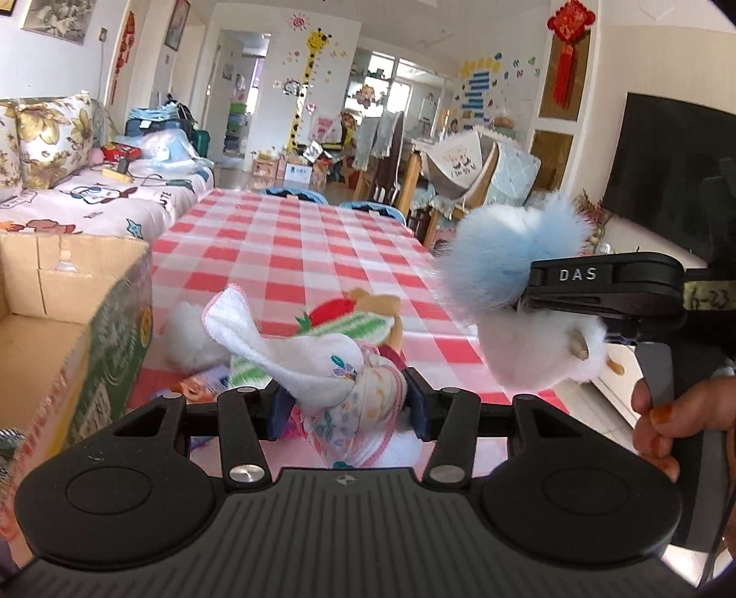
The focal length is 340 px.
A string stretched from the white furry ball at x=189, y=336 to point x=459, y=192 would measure 187.3 centimeters.
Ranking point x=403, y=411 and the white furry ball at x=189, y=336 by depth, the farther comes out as the white furry ball at x=189, y=336.
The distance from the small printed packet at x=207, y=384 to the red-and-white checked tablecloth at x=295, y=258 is 34.4 centimeters.
